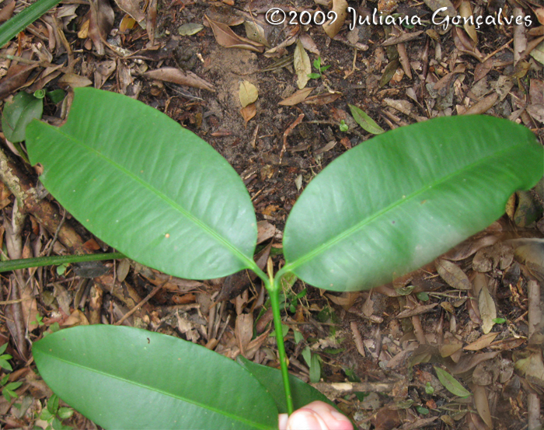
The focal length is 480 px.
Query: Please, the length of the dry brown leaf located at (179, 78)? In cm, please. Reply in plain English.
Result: From one end to the other, the dry brown leaf located at (179, 78) is roughly 4 centimeters.
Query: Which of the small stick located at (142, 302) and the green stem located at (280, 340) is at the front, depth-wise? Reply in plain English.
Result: Between the small stick located at (142, 302) and the green stem located at (280, 340), the one closer to the camera is the green stem.
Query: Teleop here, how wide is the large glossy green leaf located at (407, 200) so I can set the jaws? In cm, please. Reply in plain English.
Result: Edge to edge, the large glossy green leaf located at (407, 200) spans 6 centimeters.
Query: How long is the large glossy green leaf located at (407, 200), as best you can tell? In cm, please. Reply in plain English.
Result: The true length of the large glossy green leaf located at (407, 200), not its pixel size, is 12 centimeters.
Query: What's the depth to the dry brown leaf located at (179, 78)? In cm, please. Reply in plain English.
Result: Measured from the camera, the dry brown leaf located at (179, 78) is 29 centimeters away.
